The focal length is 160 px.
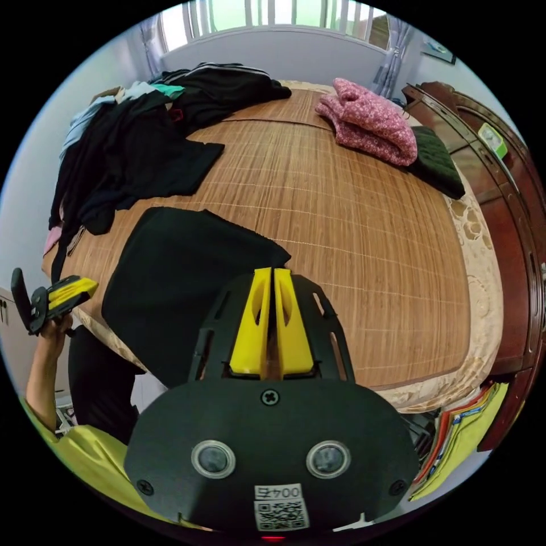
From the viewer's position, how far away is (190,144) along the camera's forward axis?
313 mm

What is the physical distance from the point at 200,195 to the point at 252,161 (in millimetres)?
149

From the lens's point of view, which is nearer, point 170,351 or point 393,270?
point 170,351

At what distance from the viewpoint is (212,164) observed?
321 mm

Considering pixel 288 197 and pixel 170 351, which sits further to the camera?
pixel 288 197

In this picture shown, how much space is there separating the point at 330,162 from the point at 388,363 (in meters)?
0.457

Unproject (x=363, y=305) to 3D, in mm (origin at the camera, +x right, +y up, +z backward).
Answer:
(150, -48, -237)

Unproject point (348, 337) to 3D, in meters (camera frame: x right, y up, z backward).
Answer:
(0.120, -0.096, -0.224)

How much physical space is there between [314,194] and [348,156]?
208 millimetres

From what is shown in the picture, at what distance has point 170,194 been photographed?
29.5cm

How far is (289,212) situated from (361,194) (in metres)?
0.183

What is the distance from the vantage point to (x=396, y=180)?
0.323 metres

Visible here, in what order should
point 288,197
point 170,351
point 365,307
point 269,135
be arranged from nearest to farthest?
1. point 170,351
2. point 365,307
3. point 288,197
4. point 269,135

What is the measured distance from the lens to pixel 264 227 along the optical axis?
0.899 ft

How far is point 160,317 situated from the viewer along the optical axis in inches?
7.91

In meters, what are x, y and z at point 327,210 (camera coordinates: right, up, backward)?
(0.105, 0.129, -0.283)

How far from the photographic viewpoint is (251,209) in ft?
0.936

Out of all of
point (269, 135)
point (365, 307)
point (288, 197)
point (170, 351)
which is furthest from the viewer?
point (269, 135)

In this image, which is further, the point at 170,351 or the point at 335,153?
the point at 335,153

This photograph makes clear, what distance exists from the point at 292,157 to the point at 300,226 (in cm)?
20.9

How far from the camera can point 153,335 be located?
196mm

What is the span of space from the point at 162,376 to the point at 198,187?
0.380m

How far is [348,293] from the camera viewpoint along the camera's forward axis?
24.3 cm
